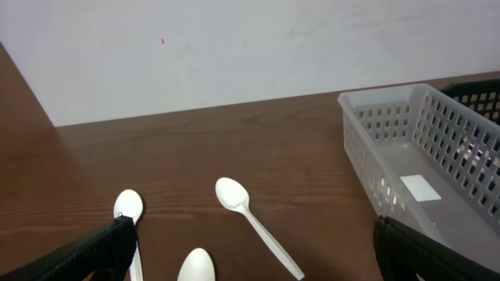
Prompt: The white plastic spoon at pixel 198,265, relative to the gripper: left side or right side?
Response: left

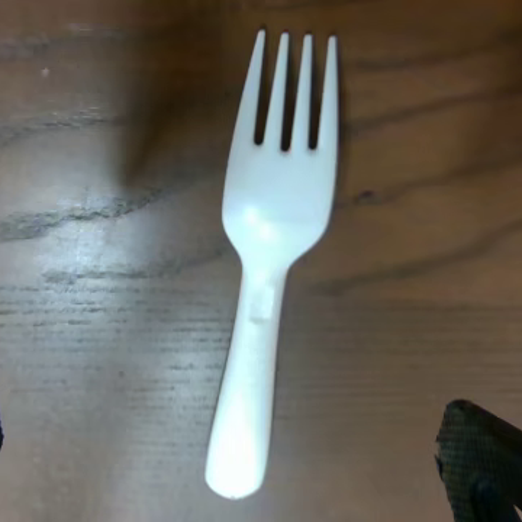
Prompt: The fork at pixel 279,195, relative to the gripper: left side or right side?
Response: right

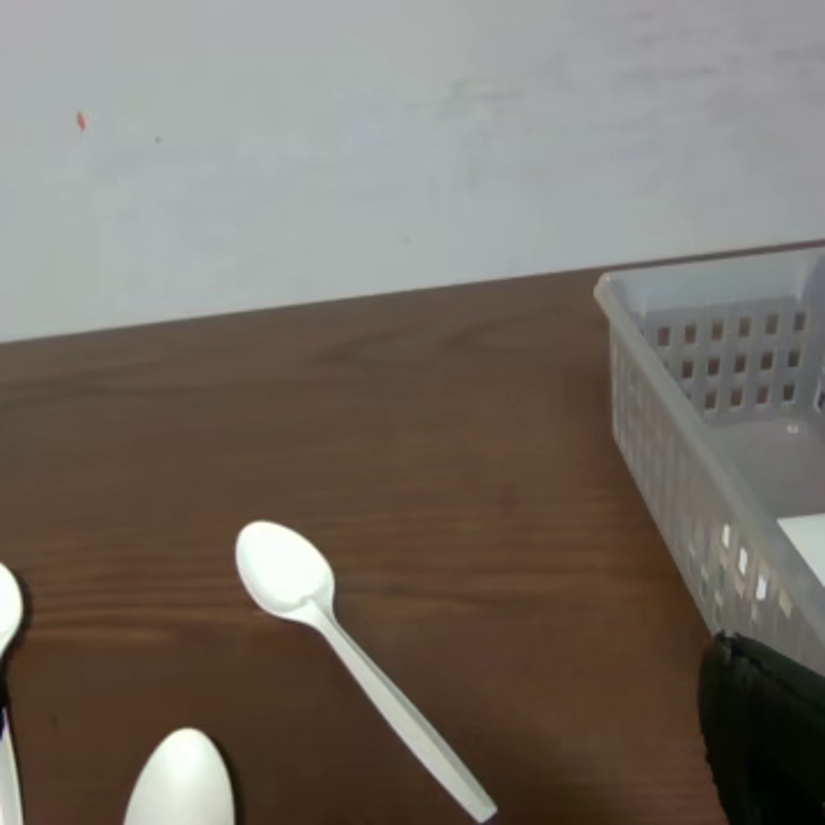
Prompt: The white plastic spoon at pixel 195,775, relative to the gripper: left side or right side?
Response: left

